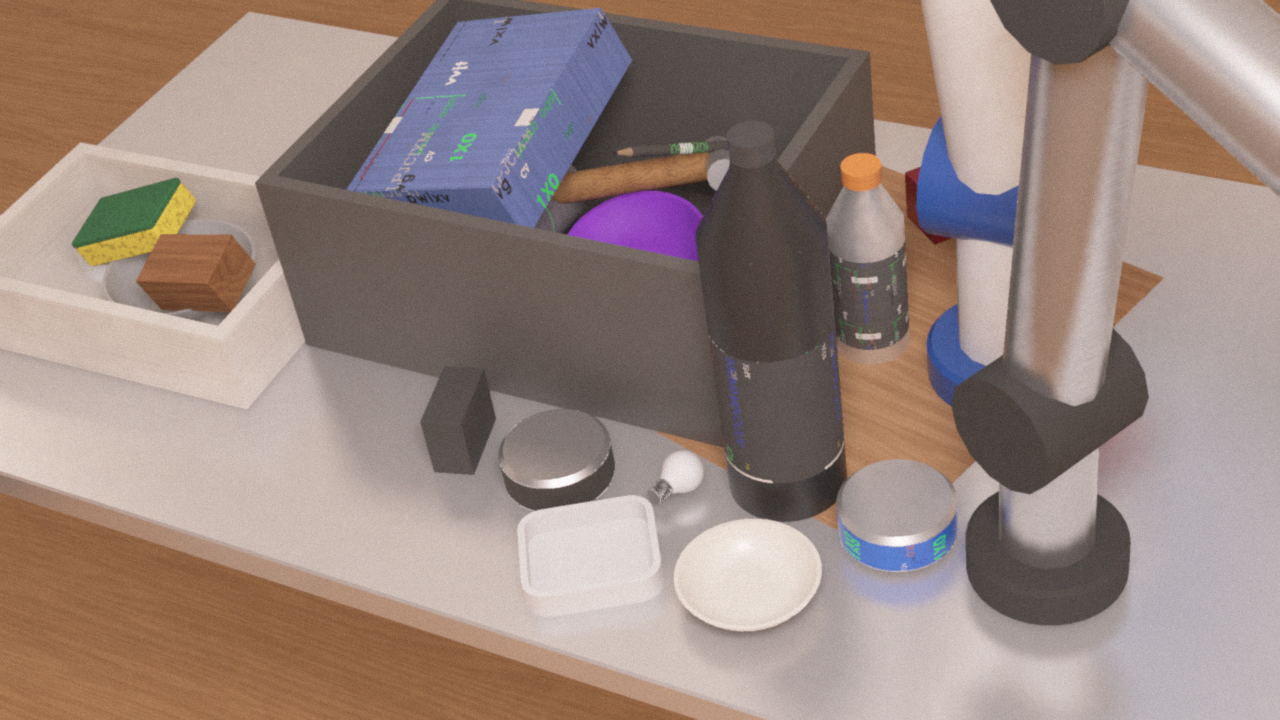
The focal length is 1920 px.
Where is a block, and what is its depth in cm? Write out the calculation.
Location: (196, 272)
Edges: (141, 270), (250, 274)
Span in pixels = √((250 - 141)² + (274 - 270)²) = 109 px
Real span ≈ 9.0 cm
Depth = focal length · real span / span in pixels = 1920 · 9.0 / 109 = 158.5 cm
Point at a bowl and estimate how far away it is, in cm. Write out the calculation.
Location: (747, 574)
Edges: (674, 575), (820, 575)
Span in pixels = 820 - 674 = 146 px
Real span ≈ 10.2 cm
Depth = focal length · real span / span in pixels = 1920 · 10.2 / 146 = 134.1 cm
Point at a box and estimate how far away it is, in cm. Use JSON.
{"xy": [499, 115], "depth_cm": 150.5}
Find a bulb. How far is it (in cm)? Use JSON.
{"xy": [677, 476], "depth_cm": 141.5}
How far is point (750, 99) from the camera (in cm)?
161.4
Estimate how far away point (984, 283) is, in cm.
139.5
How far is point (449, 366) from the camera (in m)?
1.495
